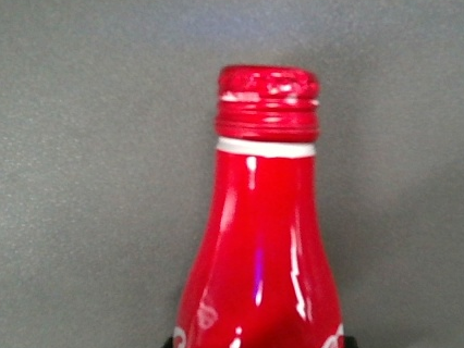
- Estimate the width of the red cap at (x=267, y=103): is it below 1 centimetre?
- No.
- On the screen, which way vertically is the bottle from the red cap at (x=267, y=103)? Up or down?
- Down.
